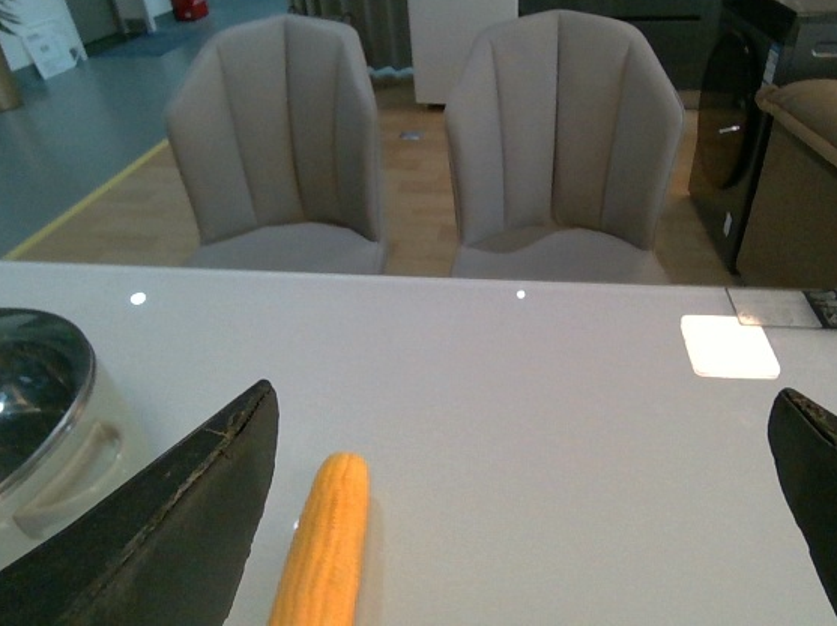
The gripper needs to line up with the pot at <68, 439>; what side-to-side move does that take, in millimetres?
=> left: 265 mm
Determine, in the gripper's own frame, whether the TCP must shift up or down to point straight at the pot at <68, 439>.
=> down
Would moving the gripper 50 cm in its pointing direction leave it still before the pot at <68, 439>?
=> no
